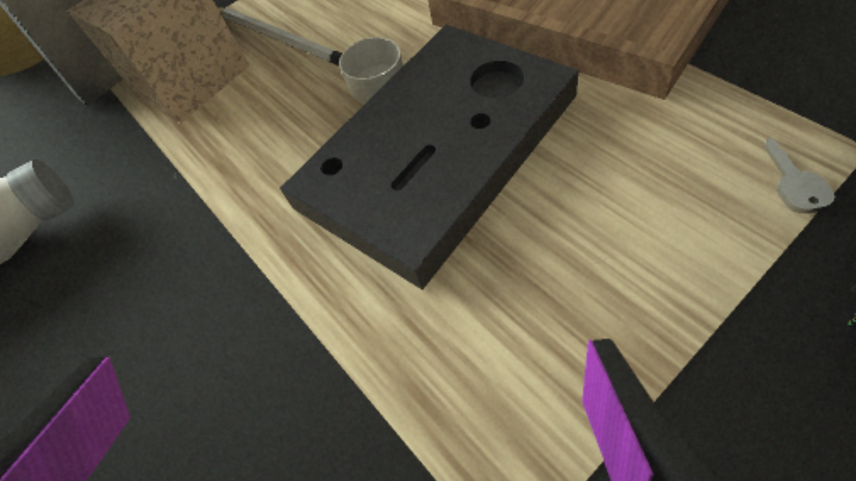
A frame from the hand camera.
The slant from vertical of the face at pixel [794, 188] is 89°.
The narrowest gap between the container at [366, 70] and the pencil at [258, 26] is 0.8 centimetres.
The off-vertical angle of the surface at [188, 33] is 0°.
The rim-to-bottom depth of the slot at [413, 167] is 0.5 centimetres.
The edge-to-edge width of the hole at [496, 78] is 2.8 centimetres.
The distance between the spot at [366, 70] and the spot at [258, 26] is 9.3 centimetres.
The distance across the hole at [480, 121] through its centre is 1.1 centimetres.
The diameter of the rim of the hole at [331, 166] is 1.1 centimetres.
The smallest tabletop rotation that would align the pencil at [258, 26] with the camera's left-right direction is 36°.
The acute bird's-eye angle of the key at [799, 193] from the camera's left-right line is 82°.
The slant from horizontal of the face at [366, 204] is 0°.
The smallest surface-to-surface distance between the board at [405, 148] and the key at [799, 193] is 9.4 centimetres.
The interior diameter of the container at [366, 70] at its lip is 3.4 centimetres.
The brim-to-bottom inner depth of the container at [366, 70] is 1.9 centimetres.
